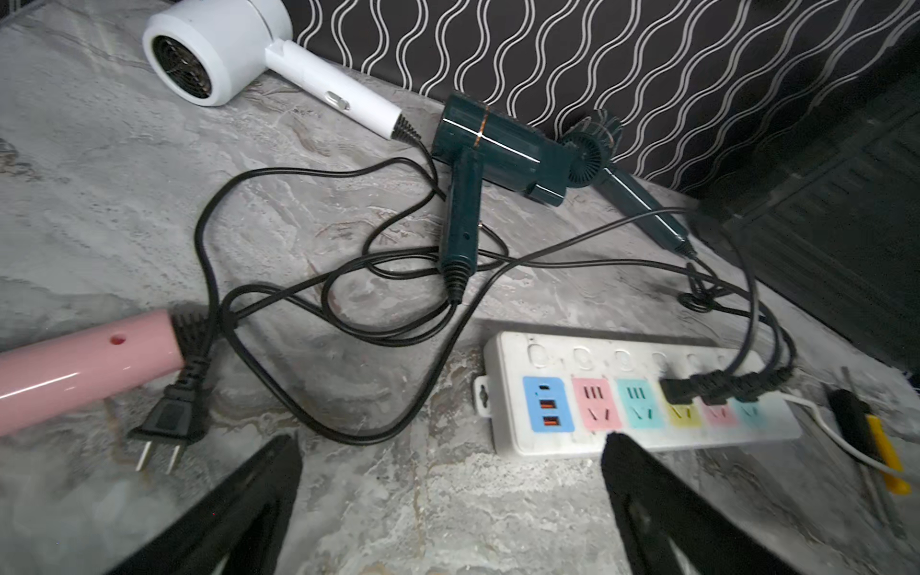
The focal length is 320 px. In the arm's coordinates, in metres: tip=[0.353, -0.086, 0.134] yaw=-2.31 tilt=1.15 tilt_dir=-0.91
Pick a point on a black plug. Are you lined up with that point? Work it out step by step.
Black plug: at (174, 424)
Spot straight below the gripper: (378, 491)
Error right in the picture ≈ -0.107 m
Error up in the picture ≈ 0.023 m
Picture right, in the arm's axes = (cos(yaw), sin(yaw)) = (cos(-2.31), sin(-2.31)) = (-0.674, -0.739)
Picture up, in the arm's axes = (-sin(yaw), cos(yaw)) = (0.739, -0.674)
Move = error right × picture right + error up × picture up = -0.107 × (-0.674, -0.739) + 0.023 × (0.739, -0.674) = (0.089, 0.064) m
Goal = tip + move = (0.353, -0.086) + (0.089, 0.064) = (0.442, -0.022) m
Length of the move = √(0.089² + 0.064²) = 0.110 m
Lined up (within 0.02 m)? 0.110 ≥ 0.02, so no
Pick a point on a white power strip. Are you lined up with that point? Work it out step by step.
White power strip: at (563, 390)
Spot straight below the gripper: (378, 491)
Error right in the picture ≈ 0.117 m
Error up in the picture ≈ 0.058 m
Picture right, in the arm's axes = (cos(yaw), sin(yaw)) = (cos(-2.31), sin(-2.31)) = (-0.674, -0.739)
Picture up, in the arm's axes = (-sin(yaw), cos(yaw)) = (0.739, -0.674)
Move = error right × picture right + error up × picture up = 0.117 × (-0.674, -0.739) + 0.058 × (0.739, -0.674) = (-0.036, -0.126) m
Goal = tip + move = (0.353, -0.086) + (-0.036, -0.126) = (0.317, -0.212) m
Length of the move = √((-0.036)² + (-0.126)²) = 0.131 m
Lined up (within 0.02 m)? 0.131 ≥ 0.02, so no
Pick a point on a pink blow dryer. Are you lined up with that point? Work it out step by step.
Pink blow dryer: at (94, 368)
Spot straight below the gripper: (378, 491)
Error right in the picture ≈ -0.141 m
Error up in the picture ≈ 0.039 m
Picture right, in the arm's axes = (cos(yaw), sin(yaw)) = (cos(-2.31), sin(-2.31)) = (-0.674, -0.739)
Picture up, in the arm's axes = (-sin(yaw), cos(yaw)) = (0.739, -0.674)
Move = error right × picture right + error up × picture up = -0.141 × (-0.674, -0.739) + 0.039 × (0.739, -0.674) = (0.124, 0.078) m
Goal = tip + move = (0.353, -0.086) + (0.124, 0.078) = (0.477, -0.008) m
Length of the move = √(0.124² + 0.078²) = 0.146 m
Lined up (within 0.02 m)? 0.146 ≥ 0.02, so no
